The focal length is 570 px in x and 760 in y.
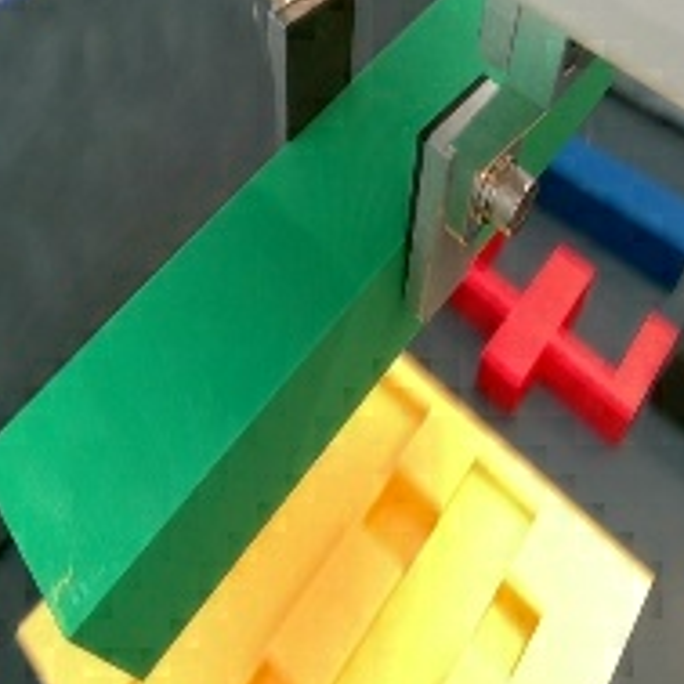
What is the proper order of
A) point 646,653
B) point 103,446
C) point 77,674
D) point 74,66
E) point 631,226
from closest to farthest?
1. point 103,446
2. point 77,674
3. point 646,653
4. point 74,66
5. point 631,226

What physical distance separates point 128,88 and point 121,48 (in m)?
0.02

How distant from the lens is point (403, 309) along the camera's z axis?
0.16 m

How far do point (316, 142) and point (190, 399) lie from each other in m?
0.07

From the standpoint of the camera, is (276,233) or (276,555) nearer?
(276,233)

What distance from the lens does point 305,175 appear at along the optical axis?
0.495ft

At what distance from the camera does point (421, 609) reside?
0.29 metres

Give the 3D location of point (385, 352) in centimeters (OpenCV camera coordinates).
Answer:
(1.2, 0.2, 16.3)

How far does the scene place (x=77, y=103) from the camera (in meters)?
0.38

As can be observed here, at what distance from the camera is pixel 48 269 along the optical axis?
0.37 meters

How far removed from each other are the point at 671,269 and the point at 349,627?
12.81 inches

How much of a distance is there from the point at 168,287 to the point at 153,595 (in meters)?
0.05

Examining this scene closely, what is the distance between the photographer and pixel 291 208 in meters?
0.15

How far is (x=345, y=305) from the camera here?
0.442 feet

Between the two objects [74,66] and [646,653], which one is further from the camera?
[74,66]

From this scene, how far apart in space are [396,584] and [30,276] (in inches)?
10.62

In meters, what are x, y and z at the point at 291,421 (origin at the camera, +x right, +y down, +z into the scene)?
(-0.012, 0.014, 0.136)

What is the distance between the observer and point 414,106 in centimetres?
16.0

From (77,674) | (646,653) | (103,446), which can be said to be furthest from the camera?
(646,653)

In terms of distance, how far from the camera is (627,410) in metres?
0.36

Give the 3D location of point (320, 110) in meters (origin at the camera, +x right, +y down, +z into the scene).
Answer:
(-0.006, -0.049, 0.160)

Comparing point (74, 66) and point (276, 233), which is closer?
point (276, 233)

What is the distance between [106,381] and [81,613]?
38 millimetres
